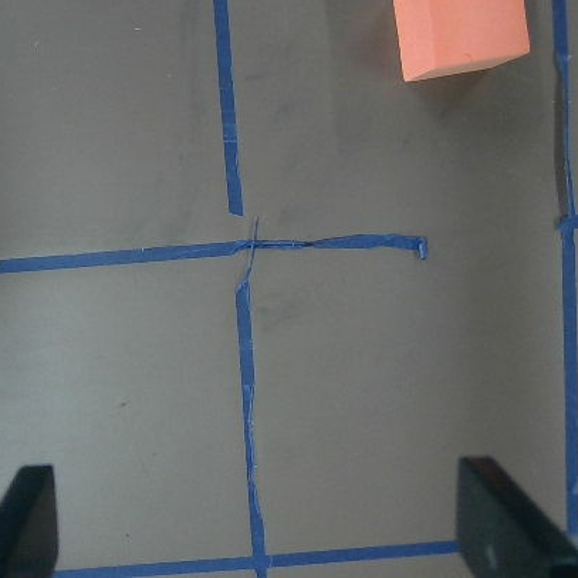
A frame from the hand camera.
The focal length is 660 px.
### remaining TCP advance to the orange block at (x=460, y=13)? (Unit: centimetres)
Approximately 27 centimetres.

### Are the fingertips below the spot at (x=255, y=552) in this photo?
No.

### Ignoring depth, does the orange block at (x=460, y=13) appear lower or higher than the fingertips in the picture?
Higher.

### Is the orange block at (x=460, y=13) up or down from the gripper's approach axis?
Up.

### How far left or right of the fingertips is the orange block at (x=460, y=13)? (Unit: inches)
Right by 6 inches.

